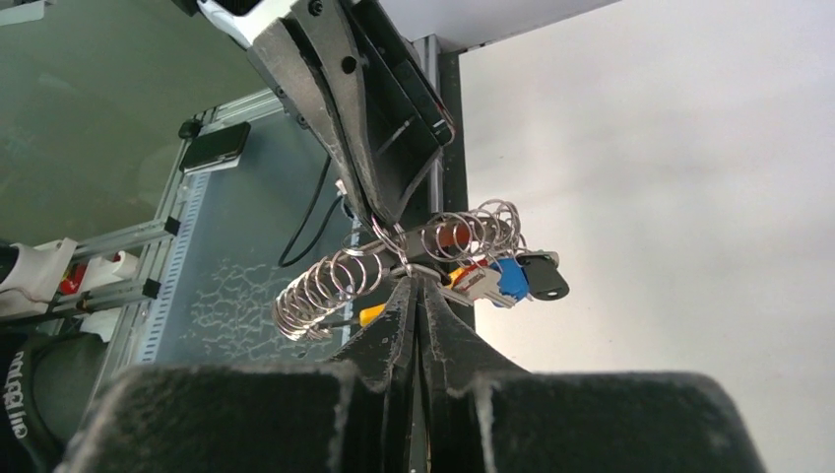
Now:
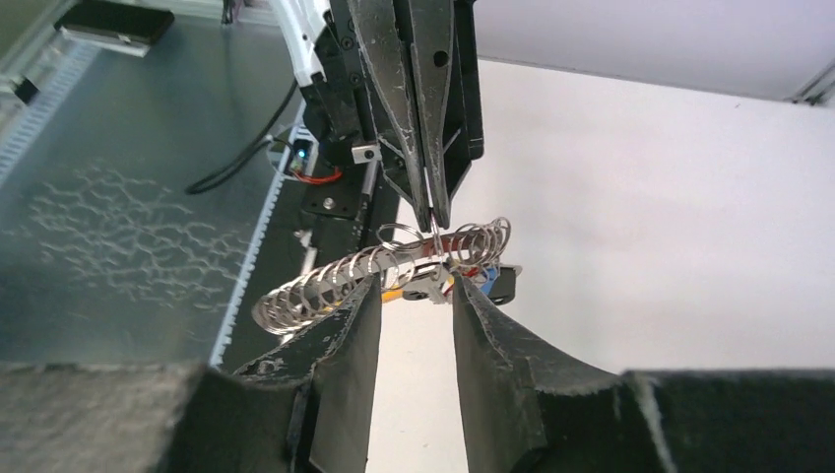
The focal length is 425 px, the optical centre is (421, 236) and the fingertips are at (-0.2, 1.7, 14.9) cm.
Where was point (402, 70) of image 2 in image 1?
[319, 92]
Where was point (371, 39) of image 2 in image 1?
[288, 79]
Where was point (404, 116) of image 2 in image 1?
[330, 133]
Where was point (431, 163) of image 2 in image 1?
[359, 165]
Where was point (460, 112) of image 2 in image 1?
[407, 104]
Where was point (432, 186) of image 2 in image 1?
[365, 188]
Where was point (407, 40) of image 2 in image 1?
[317, 64]
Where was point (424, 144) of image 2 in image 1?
[351, 150]
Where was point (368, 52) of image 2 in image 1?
[289, 91]
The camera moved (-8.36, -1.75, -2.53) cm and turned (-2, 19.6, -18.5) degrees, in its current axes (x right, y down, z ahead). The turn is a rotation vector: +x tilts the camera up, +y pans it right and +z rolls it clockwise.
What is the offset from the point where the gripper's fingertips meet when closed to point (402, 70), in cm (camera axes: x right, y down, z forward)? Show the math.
Match in image 1: (319, 92)
Lens distortion: small
Without the rotation = (319, 92) rotated by (2, -19.6, 18.5) degrees = (210, 0)
Parallax in x = 210 - 402 = -192 px
Pixels from centre = 210 - 421 = -211 px
Depth = (focal length · move right - pixels from centre · move ahead) / parallax = (425 · (-8.36) - (-211) · (-2.53)) / (-192) = (-3553 - 533.83) / (-192) = -4086.83 / (-192) = 21.3 cm
Right of the camera = (x - centre x) · depth / focal length = (402 - 421) · 21.3 / 425 = -1.0 cm
Down from the camera = (y - centre y) · depth / focal length = (70 - 236) · 21.3 / 425 = -8.3 cm
From the fingertips = (right, down, depth) - fingertips = (-1.0, -8.3, 21.3) - (-0.2, 1.7, 14.9) = (-0.8, -10.0, 6.4) cm
Would the fingertips close on that exact spot? no
